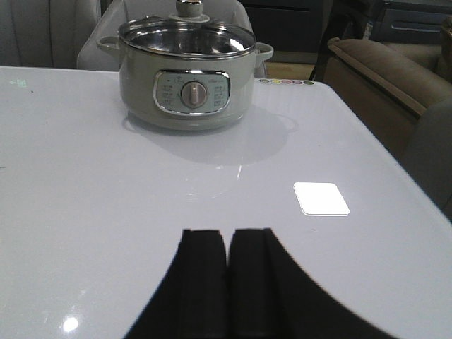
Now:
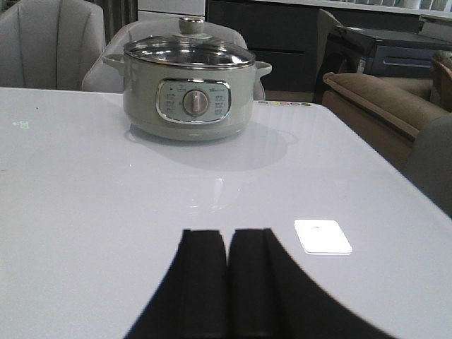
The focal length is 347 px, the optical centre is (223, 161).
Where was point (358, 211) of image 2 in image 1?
[356, 210]
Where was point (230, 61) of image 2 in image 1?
[230, 49]
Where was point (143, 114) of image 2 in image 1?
[141, 104]
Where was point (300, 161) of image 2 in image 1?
[300, 152]
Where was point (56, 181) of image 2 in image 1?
[55, 179]
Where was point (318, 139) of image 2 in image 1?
[320, 125]
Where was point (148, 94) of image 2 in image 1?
[145, 84]
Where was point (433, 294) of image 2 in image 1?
[424, 304]
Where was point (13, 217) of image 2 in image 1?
[14, 223]
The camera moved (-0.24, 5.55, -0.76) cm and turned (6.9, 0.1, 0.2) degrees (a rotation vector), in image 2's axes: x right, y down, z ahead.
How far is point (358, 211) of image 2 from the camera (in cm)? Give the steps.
In image 1: (356, 210)
Lens distortion: small
Corrected for the turn = (356, 210) rotated by (-6.9, -0.1, -0.2) degrees = (359, 253)
Shift in y = 253 − 211 = 42 px
Pixels from centre = 253 − 161 = 92 px
Depth = (focal length × move down − pixels from centre × move ahead) / shift = (347 × 5.55 − 92 × (-0.76)) / 42 = (1925.85 − (-69.92)) / 42 = 1995.77 / 42 = 47.5 cm
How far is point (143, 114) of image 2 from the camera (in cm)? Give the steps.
In image 1: (141, 104)
Lens distortion: small
Corrected for the turn = (141, 104) rotated by (-6.9, -0.1, -0.2) degrees = (141, 147)
Shift in y = 147 − 114 = 33 px
Pixels from centre = 147 − 161 = -14 px
Depth = (focal length × move down − pixels from centre × move ahead) / shift = (347 × 5.55 − (-14) × (-0.76)) / 33 = (1925.85 − 10.64) / 33 = 1915.21 / 33 = 58.0 cm
